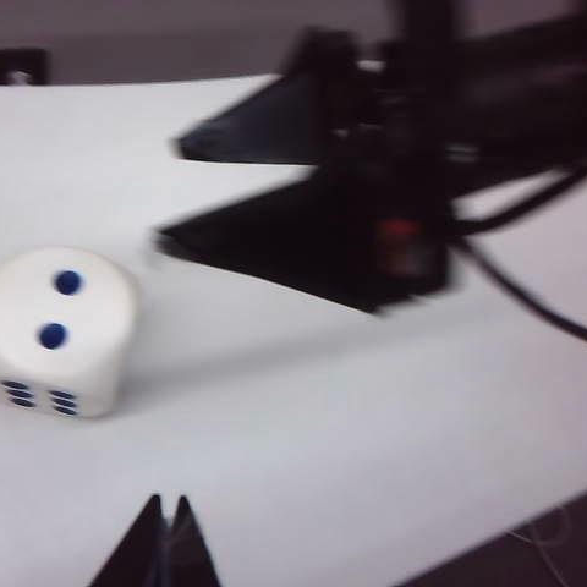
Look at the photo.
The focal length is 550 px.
Need the left-right offset of the dice wrt the fingertips. Left 79mm
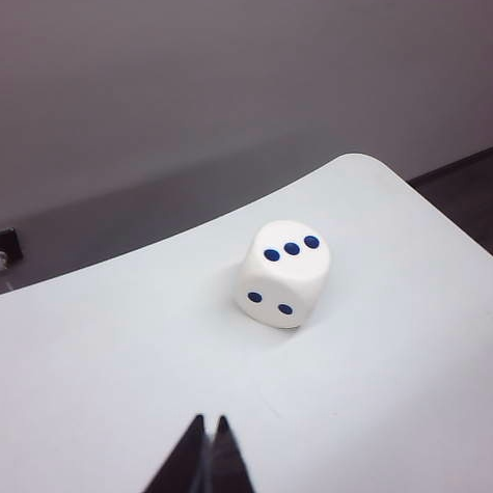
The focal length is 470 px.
Need the left-right offset of the dice wrt the fingertips. Right 34mm
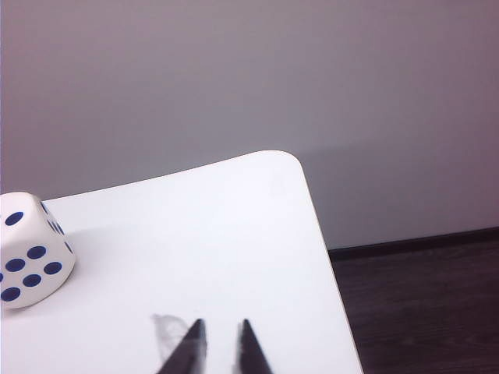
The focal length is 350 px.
Need the left-right offset of the dice wrt the fingertips. Left 198mm
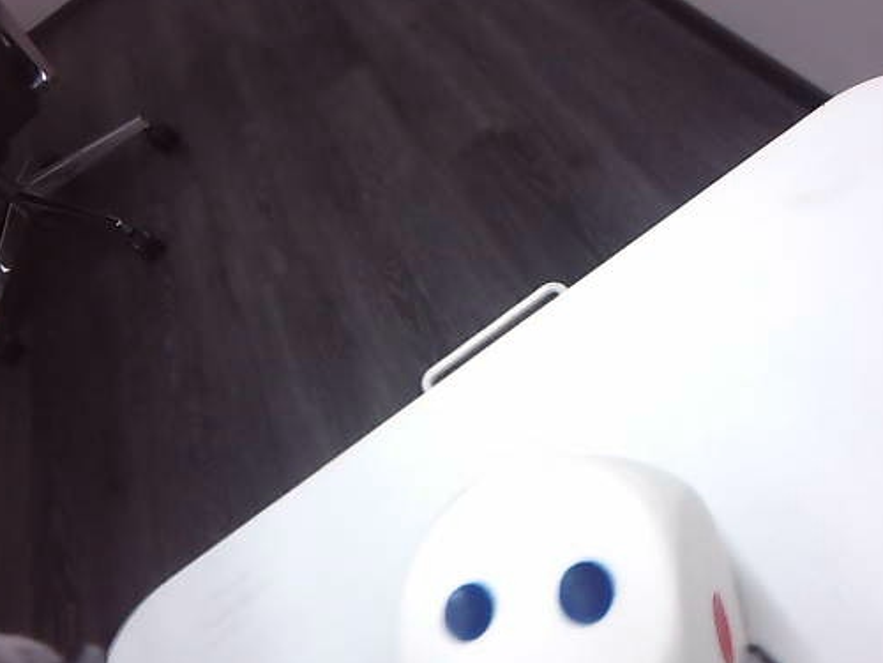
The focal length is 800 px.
Need the left-right offset of the dice at <574, 626> wrt the fingertips. Right 27mm
